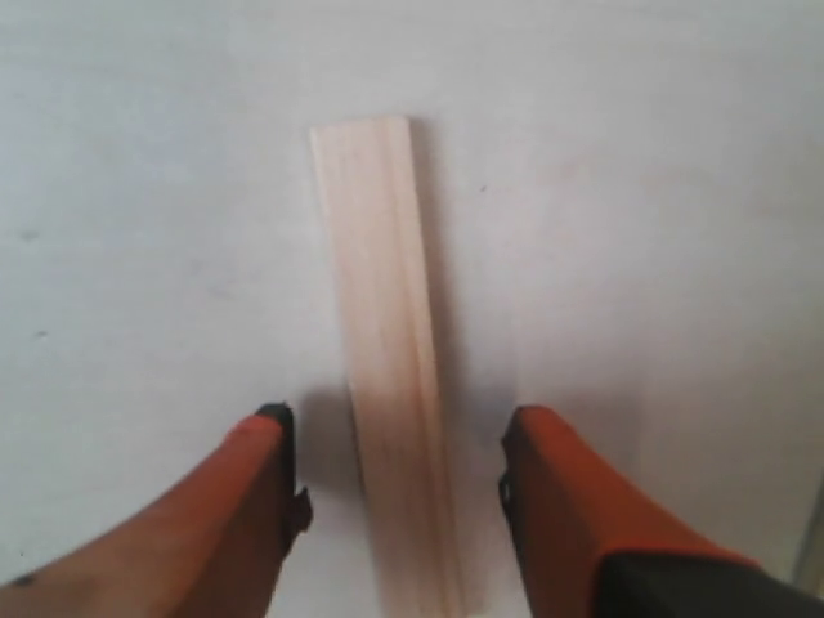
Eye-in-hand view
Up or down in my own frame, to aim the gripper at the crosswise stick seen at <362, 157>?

up

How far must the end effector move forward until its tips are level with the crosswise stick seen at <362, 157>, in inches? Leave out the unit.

0.6

